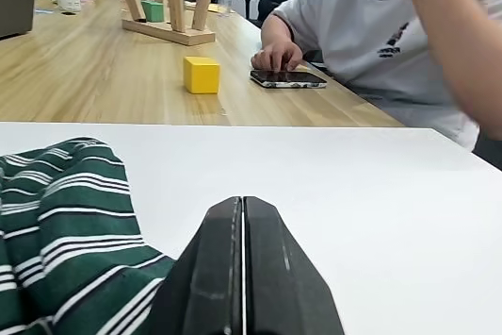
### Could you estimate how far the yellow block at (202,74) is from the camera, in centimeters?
Around 40.3 centimeters

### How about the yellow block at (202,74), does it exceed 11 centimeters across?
No

